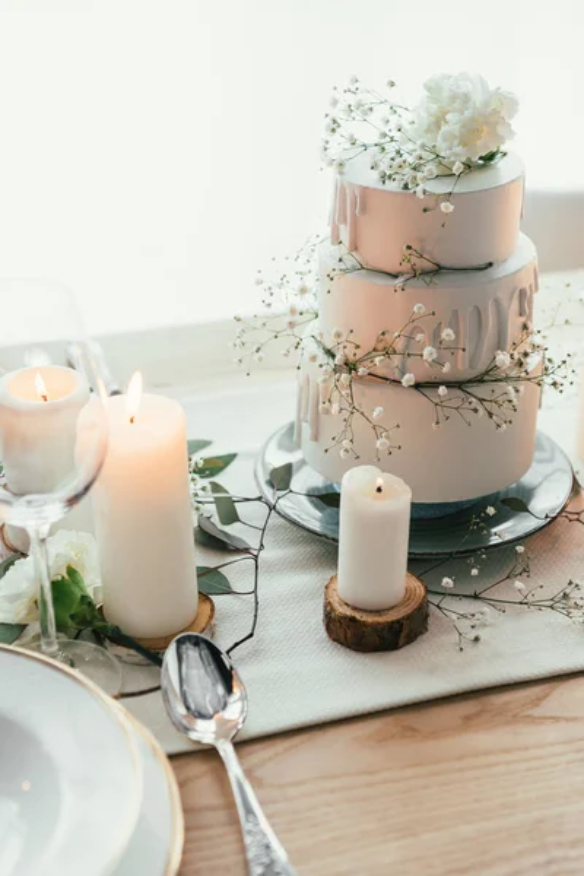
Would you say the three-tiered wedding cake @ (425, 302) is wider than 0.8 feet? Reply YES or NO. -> NO.
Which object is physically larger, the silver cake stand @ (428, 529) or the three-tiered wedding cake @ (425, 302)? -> Between the three-tiered wedding cake @ (425, 302) and the silver cake stand @ (428, 529), the one that would be longer end to end is the three-tiered wedding cake.
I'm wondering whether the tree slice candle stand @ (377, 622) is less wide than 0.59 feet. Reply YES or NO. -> YES.
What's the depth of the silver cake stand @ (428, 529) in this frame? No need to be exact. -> The silver cake stand @ (428, 529) is at a depth of 5 feet.
